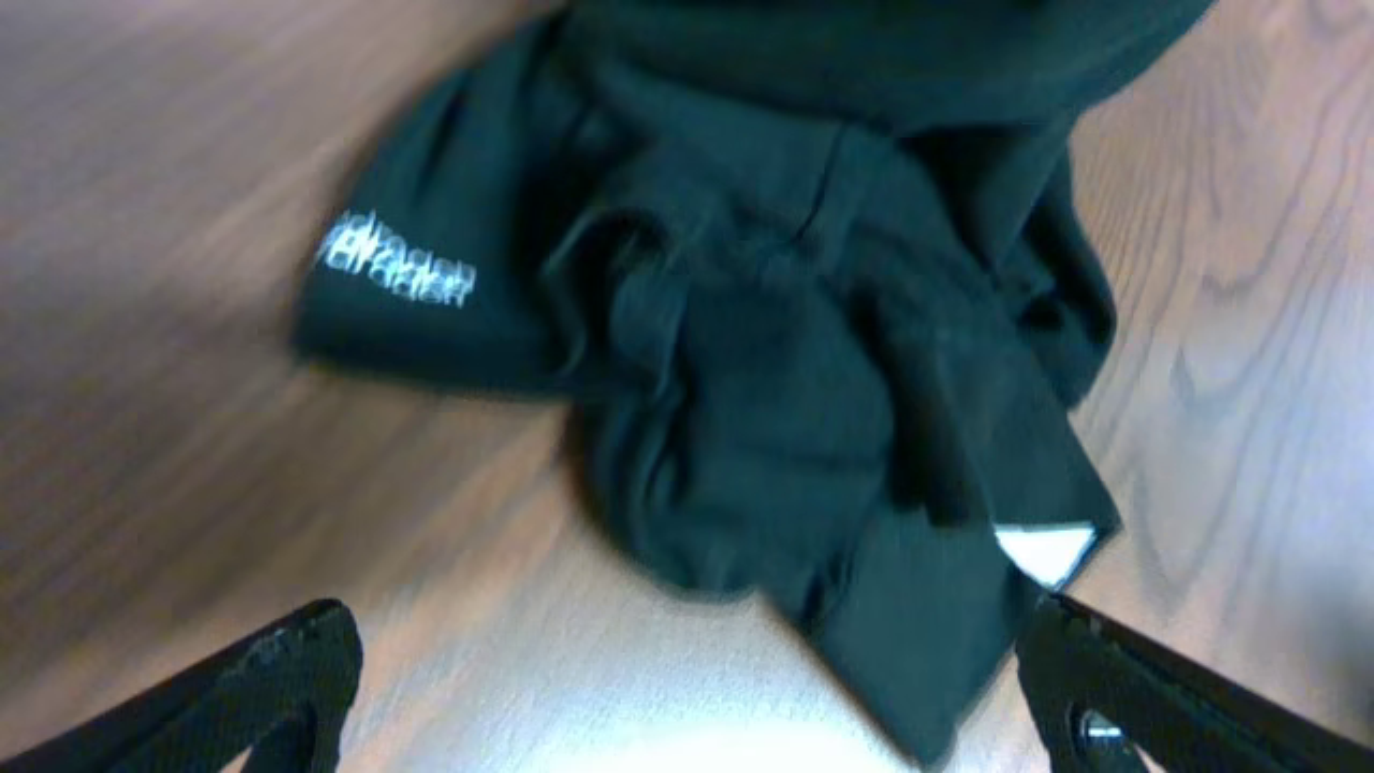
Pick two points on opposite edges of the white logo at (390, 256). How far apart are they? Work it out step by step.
Physical size ≈ 3.9 cm
Opposite edges: (330, 232), (471, 289)
Apparent size = sqrt((471 - 330)^2 + (289 - 232)^2) = 152 px
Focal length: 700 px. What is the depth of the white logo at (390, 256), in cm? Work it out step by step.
Depth = focal length * physical size / apparent size = 700 * 3.9 / 152 = 18.0 cm
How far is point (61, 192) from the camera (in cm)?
17.5
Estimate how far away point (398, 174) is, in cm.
19.3
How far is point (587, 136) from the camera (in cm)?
20.5
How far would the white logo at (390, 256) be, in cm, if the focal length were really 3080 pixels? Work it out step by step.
Depth = focal length * physical size / apparent size = 3080 * 3.9 / 152 = 79.0 cm
